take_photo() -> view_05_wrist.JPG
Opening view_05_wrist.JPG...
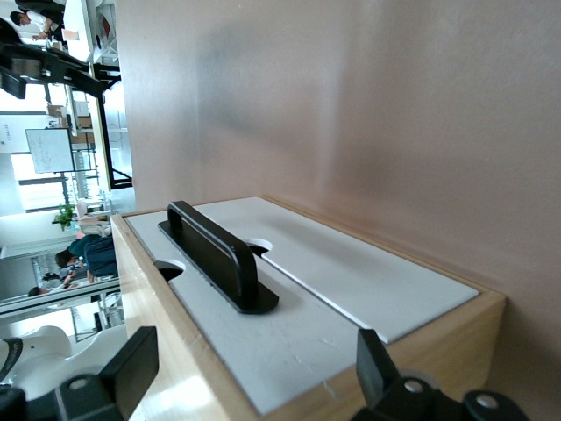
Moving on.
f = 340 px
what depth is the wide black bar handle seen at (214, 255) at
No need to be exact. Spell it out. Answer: Two hundred eighty-two millimetres.
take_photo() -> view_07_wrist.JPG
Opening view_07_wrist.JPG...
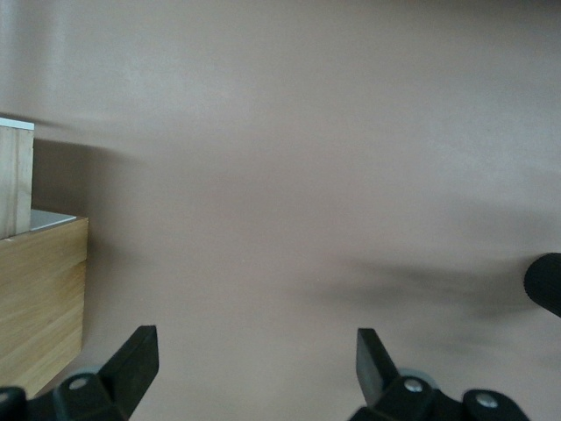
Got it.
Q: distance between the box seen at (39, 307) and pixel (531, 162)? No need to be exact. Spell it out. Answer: Seven hundred seventy-eight millimetres.
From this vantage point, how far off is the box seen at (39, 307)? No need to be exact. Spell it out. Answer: Four hundred ninety millimetres.
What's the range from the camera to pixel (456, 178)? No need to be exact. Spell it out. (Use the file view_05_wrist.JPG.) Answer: Two hundred forty-seven millimetres.
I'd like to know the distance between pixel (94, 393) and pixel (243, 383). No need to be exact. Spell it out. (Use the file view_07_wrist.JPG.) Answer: Five hundred seventy millimetres.
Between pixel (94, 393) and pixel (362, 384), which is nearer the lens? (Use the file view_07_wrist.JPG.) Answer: Pixel (94, 393).
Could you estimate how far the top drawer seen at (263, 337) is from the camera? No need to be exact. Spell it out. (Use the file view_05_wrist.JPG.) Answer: One hundred eighty-seven millimetres.
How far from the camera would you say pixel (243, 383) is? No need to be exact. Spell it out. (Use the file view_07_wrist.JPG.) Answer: Six hundred thirteen millimetres.
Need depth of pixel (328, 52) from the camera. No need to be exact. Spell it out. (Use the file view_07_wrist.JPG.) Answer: Five hundred fifteen millimetres.
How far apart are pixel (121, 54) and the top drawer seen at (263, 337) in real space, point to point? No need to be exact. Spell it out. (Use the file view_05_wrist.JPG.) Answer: One thousand two hundred fifty-eight millimetres.
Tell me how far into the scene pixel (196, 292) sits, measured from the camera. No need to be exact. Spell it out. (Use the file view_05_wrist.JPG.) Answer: Two hundred thirty-six millimetres.
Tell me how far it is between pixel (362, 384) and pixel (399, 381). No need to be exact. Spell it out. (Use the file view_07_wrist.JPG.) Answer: Forty-two millimetres.
